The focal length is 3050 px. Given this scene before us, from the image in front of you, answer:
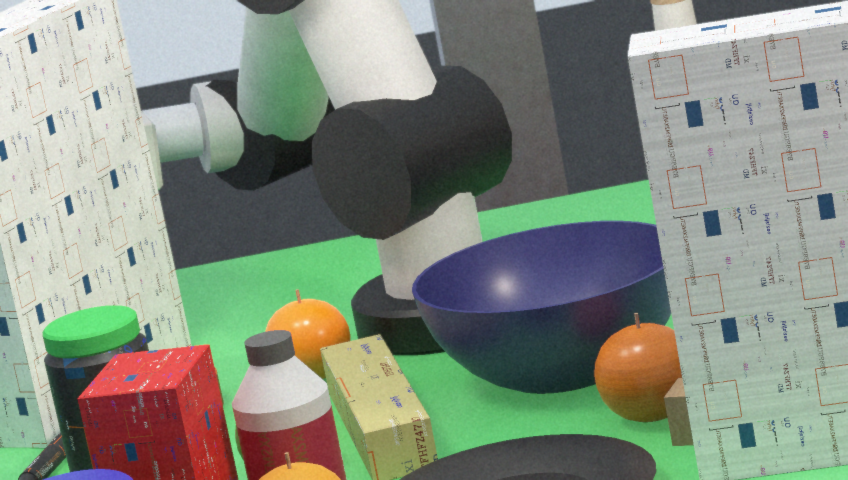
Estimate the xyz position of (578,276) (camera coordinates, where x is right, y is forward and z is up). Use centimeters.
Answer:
(11.1, 219.4, -2.6)

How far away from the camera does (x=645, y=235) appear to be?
2.16 m

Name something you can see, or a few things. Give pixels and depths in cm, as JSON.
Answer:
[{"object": "box", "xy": [378, 408], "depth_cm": 201.6}]

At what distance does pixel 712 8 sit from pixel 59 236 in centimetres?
410.3

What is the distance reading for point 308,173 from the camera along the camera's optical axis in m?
5.51

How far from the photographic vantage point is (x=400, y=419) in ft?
6.52

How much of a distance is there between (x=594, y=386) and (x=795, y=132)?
0.34m

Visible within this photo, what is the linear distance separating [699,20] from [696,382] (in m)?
4.29

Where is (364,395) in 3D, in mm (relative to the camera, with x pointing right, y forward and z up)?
(-40, 2047, -104)

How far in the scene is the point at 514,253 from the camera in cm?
219.7

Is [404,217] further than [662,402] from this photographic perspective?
Yes

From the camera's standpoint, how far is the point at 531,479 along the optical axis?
1932 mm

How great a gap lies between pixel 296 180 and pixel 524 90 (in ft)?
5.52

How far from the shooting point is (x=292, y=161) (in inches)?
102.88

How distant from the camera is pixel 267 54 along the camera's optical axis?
7.900ft

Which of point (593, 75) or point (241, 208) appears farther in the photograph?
point (593, 75)

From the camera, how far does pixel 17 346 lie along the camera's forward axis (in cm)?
215.9
